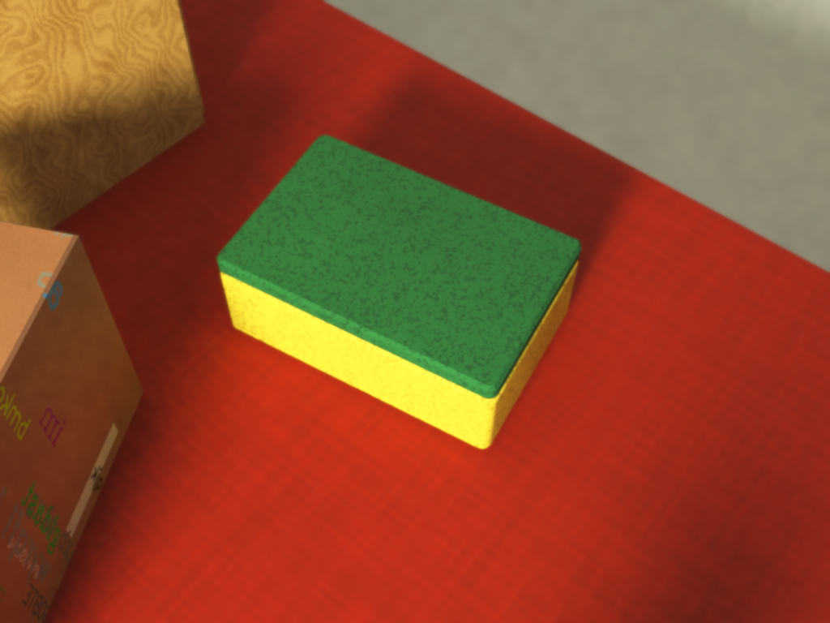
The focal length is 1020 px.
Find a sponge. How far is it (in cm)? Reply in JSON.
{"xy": [400, 286], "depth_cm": 27.7}
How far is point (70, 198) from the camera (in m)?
0.331
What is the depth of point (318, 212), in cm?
29.2
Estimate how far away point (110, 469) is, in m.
0.284
